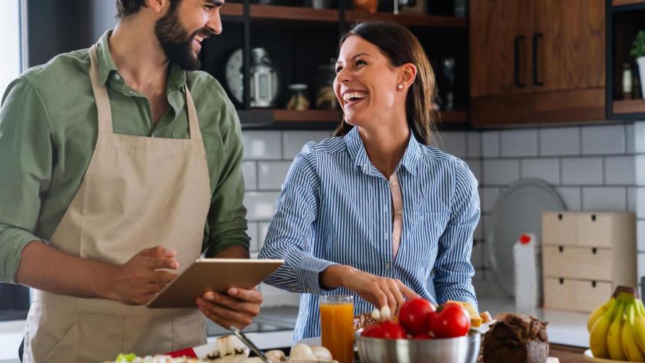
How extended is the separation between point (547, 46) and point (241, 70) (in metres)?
1.35

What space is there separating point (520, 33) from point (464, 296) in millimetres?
2064

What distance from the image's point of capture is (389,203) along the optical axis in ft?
8.41

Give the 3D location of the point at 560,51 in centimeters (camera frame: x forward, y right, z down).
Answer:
(414, 104, -57)

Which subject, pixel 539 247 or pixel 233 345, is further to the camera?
pixel 539 247

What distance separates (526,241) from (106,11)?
2131mm

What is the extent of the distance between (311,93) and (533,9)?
3.50 feet

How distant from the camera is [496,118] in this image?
447cm

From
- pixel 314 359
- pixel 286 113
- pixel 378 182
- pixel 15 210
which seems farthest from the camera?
pixel 286 113

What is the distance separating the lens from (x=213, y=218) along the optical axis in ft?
8.12

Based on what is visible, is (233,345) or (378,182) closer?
(233,345)

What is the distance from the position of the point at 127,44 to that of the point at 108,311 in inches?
25.9

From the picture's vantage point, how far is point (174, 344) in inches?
91.5

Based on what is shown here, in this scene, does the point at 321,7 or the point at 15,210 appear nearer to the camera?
the point at 15,210

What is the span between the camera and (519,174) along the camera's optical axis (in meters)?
4.74

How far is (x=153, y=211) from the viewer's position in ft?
7.51

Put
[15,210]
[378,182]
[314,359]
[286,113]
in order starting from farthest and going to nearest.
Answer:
[286,113] > [378,182] > [15,210] > [314,359]

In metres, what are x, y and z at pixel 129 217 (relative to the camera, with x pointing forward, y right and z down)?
(2.26, -0.46, 0.09)

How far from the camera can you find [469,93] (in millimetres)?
4619

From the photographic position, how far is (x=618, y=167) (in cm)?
431

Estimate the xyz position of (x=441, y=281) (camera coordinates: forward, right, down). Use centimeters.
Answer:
(262, 33, 28)

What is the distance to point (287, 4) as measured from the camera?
14.4ft

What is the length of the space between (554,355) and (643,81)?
74.8 inches
